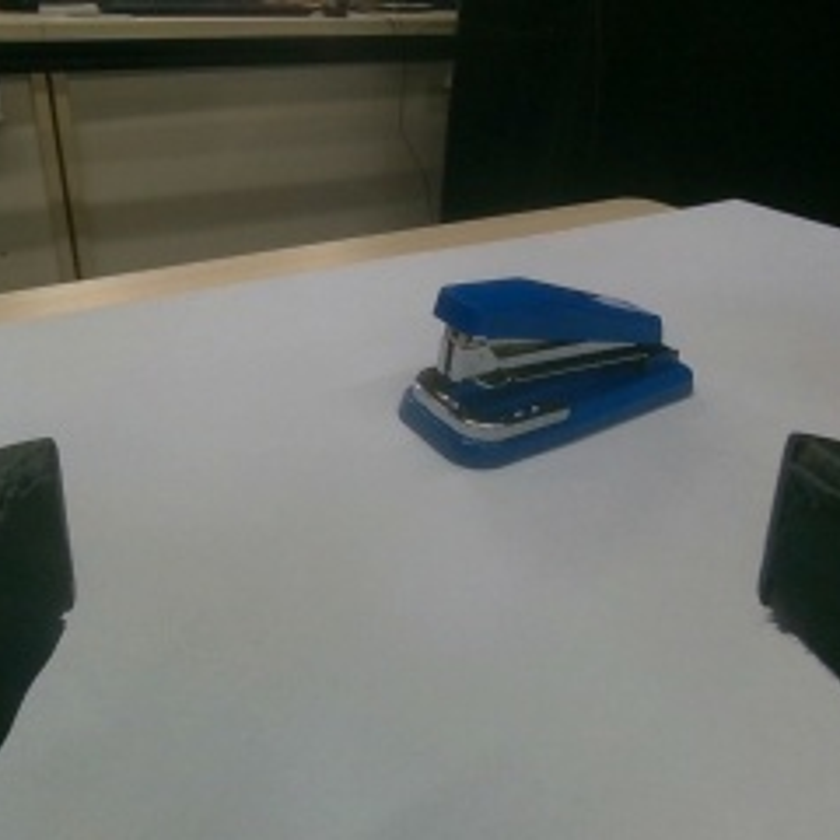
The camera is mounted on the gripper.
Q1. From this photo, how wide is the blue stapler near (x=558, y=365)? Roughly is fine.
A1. 7 centimetres.

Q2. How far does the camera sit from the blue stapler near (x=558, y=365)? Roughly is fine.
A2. 31 centimetres.

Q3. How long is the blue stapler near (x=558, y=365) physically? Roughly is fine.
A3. 11 centimetres.

